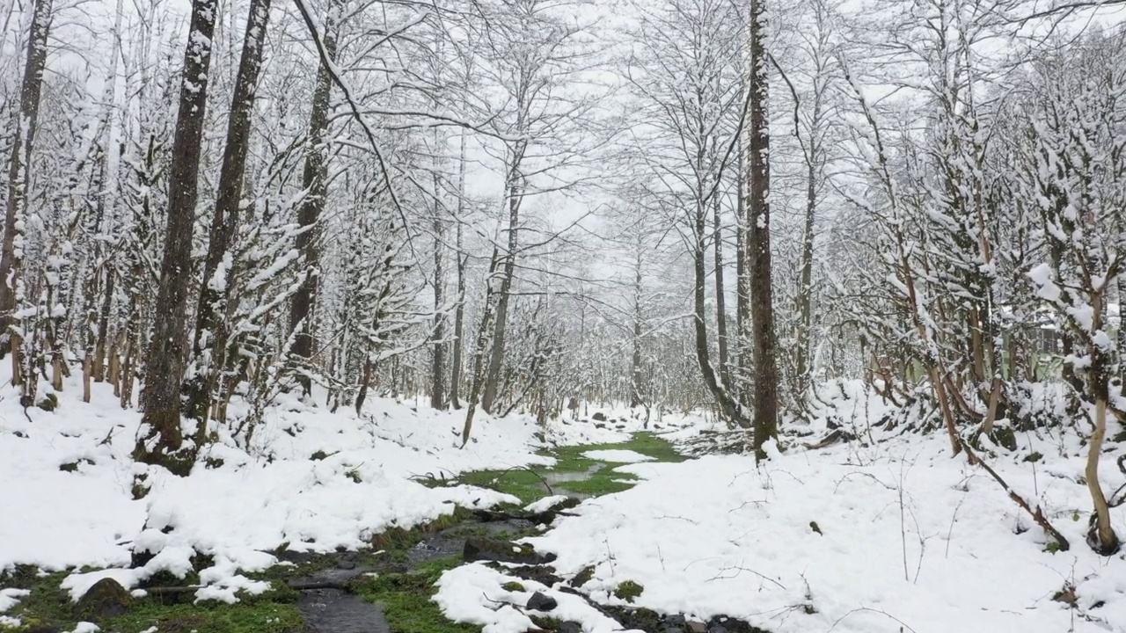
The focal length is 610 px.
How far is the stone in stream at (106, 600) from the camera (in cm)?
398.6
